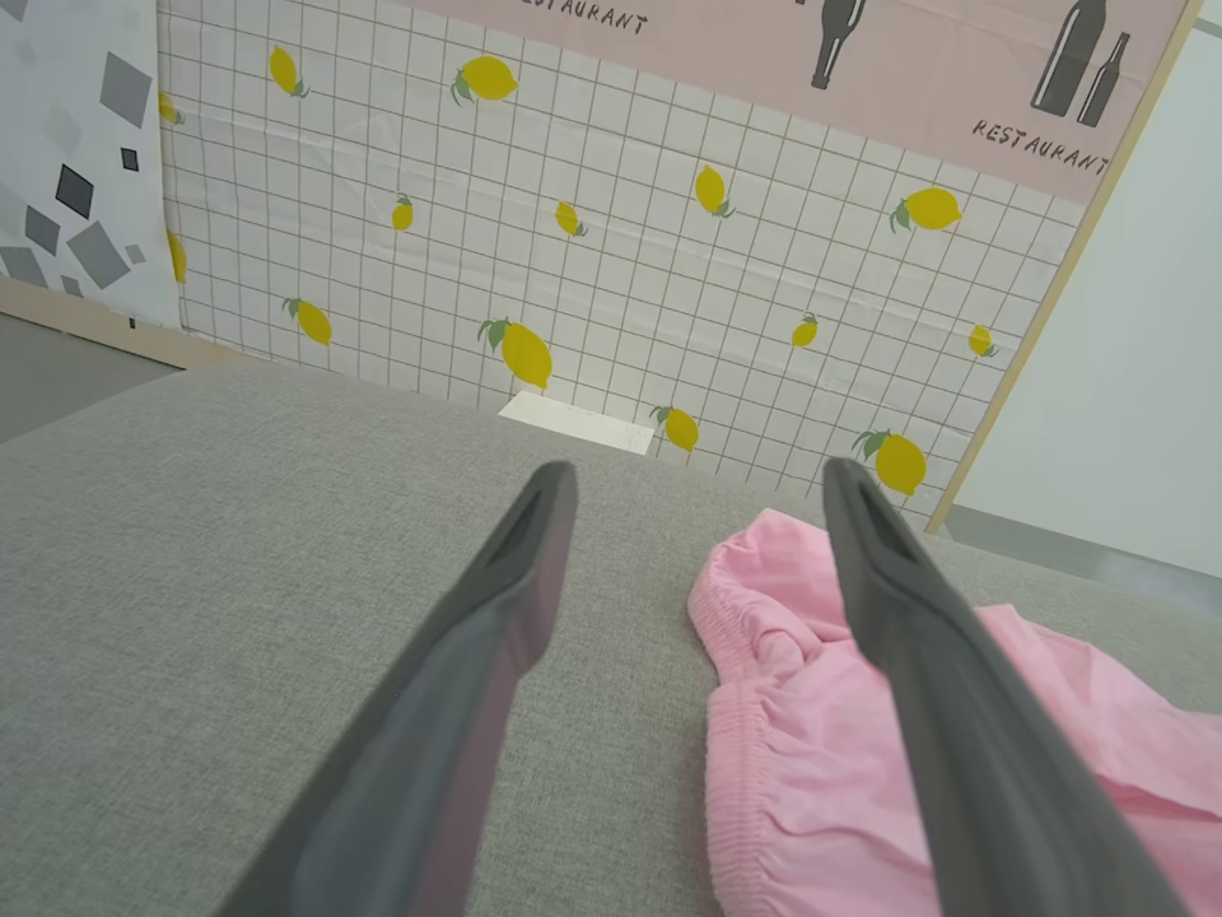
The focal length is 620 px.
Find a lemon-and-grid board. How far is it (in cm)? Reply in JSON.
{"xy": [486, 218], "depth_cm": 85.6}
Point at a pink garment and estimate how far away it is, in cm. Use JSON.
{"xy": [1221, 781], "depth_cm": 21.7}
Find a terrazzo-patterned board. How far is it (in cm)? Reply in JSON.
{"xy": [10, 78], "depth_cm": 84.9}
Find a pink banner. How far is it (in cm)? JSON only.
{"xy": [996, 84], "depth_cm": 71.9}
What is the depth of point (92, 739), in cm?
18.6
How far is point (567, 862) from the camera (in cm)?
18.8
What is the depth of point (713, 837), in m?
0.182
